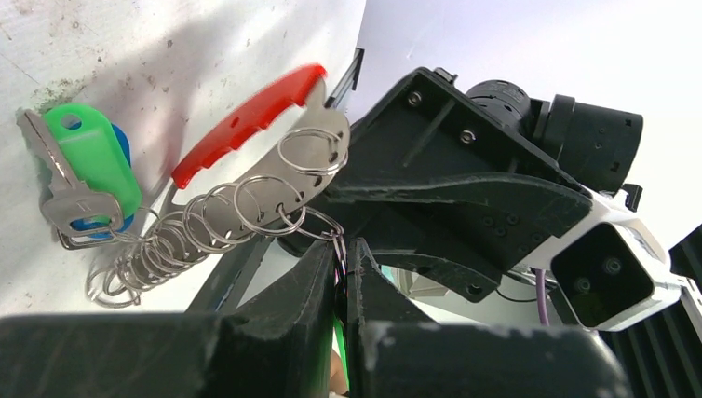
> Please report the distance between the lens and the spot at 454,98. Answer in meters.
0.18 meters.
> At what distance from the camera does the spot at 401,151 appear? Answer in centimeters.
17 centimeters.
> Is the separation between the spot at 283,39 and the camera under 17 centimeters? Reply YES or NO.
NO.
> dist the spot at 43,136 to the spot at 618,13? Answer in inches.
33 inches.
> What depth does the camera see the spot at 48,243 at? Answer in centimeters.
16 centimeters.
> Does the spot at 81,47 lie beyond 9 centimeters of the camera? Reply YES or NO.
YES.
